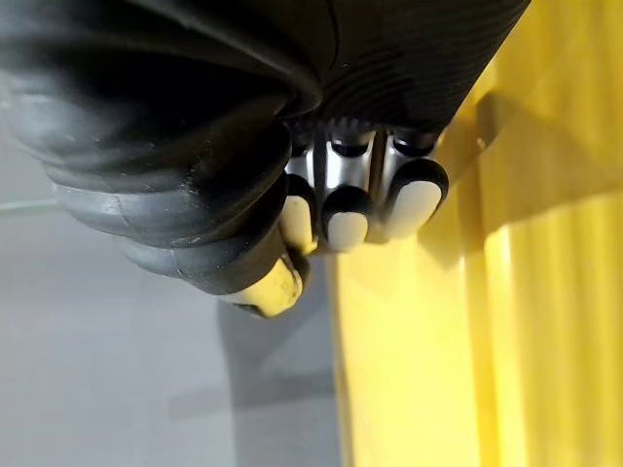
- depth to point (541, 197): 0.097 m.
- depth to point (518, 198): 0.097 m.
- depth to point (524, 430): 0.102 m.
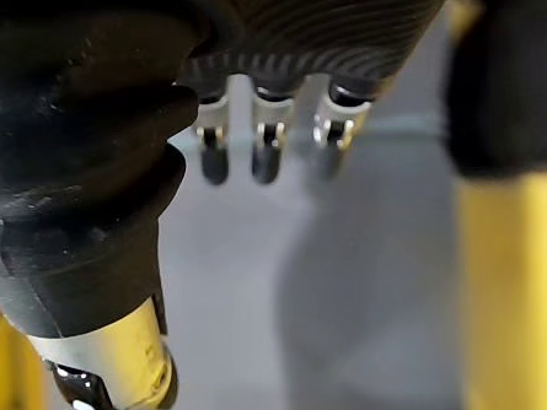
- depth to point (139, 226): 0.059 m.
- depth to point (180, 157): 0.068 m.
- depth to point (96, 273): 0.060 m.
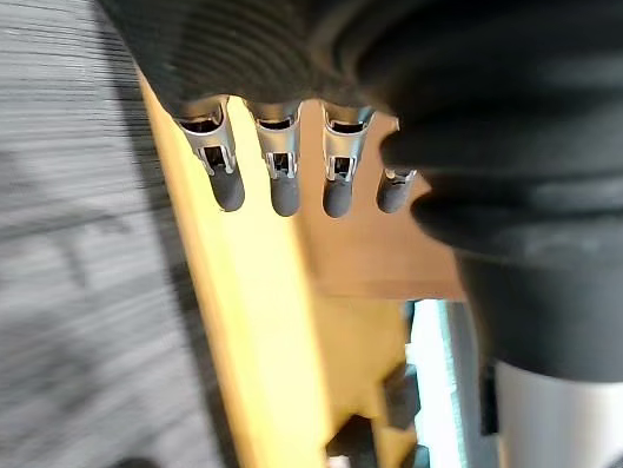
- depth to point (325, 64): 0.072 m.
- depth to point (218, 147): 0.139 m.
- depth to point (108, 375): 0.502 m.
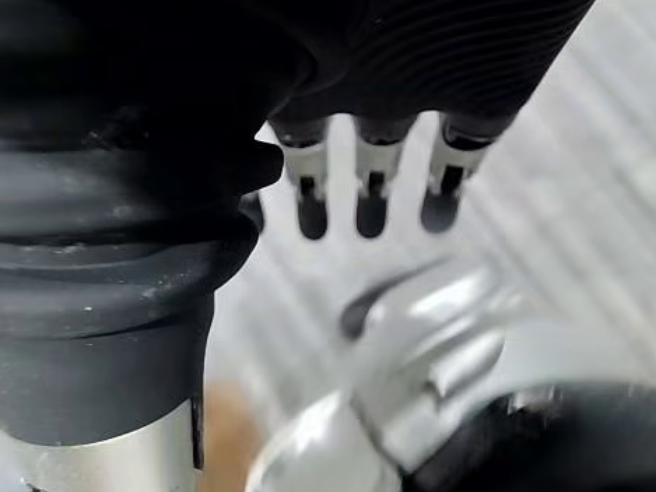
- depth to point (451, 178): 0.146 m.
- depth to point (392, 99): 0.075 m.
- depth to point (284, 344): 0.602 m.
